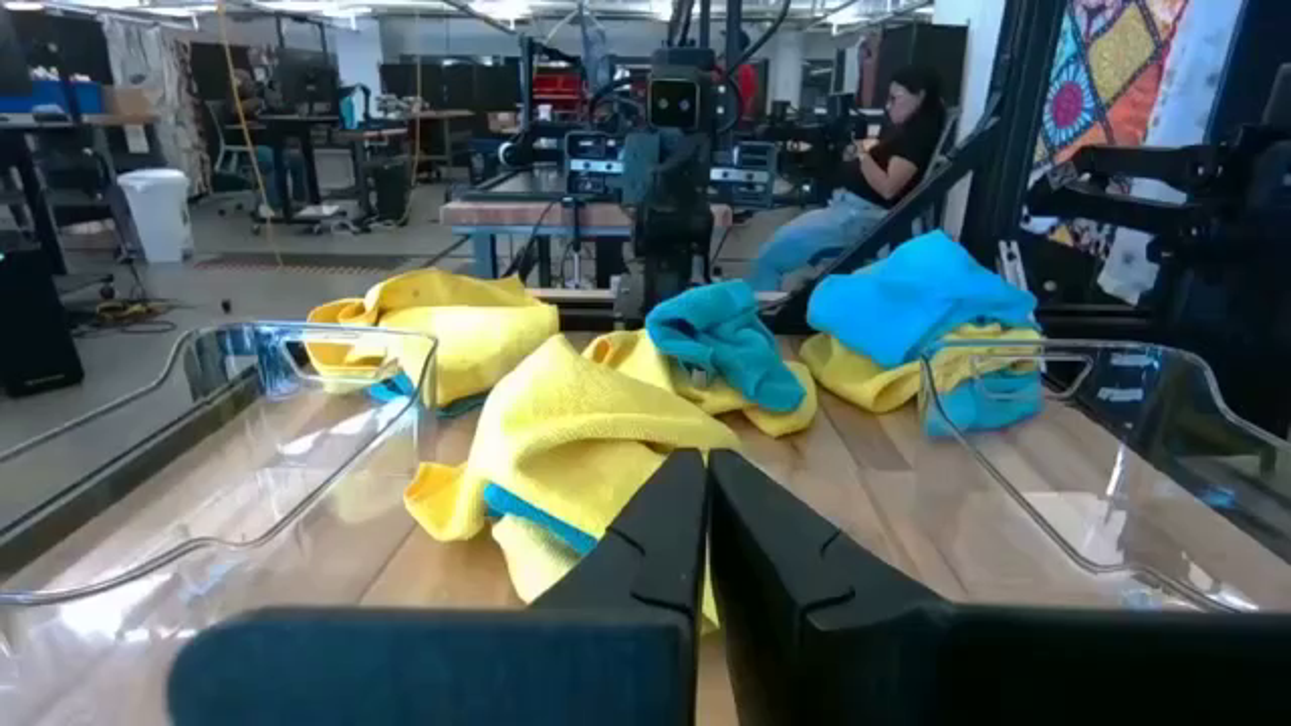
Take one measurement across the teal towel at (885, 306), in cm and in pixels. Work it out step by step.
True span ≈ 16.3 cm
Edges: (814, 328), (997, 274)
Apparent span = √((997 - 814)² + (328 - 274)²) = 191 px
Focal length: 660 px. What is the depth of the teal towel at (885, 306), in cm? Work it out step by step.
Distance from the camera = focal length · true span / apparent span = 660 · 16.3 / 191 = 56.3 cm
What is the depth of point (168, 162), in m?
4.020
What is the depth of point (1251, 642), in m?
0.035
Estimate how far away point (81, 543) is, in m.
0.382
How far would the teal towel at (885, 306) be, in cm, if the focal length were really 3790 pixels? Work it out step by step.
Distance from the camera = focal length · true span / apparent span = 3790 · 16.3 / 191 = 323.4 cm
